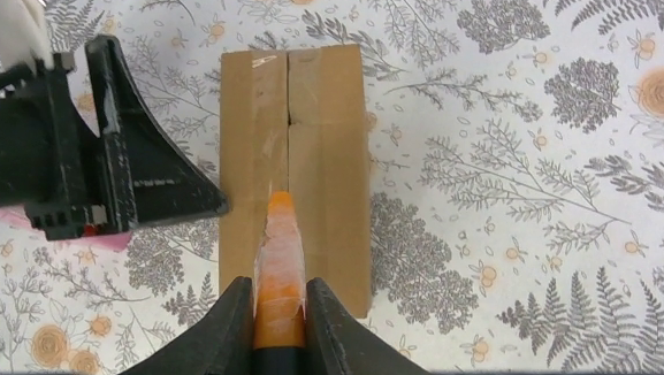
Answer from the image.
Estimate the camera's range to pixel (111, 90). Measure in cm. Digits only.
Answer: 24.4
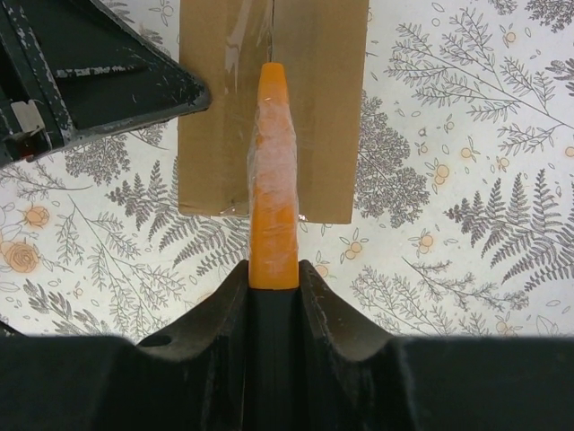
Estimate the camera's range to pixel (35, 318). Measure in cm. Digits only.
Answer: 33.5
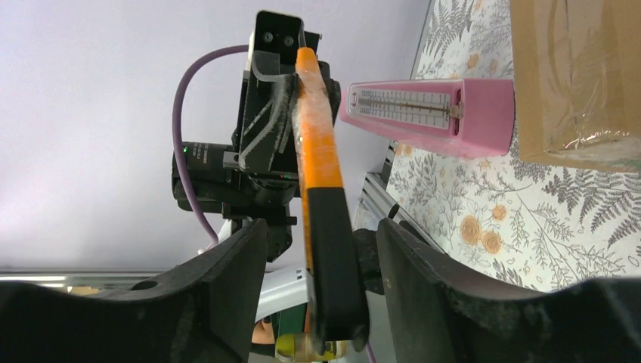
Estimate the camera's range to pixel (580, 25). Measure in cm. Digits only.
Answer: 20.0
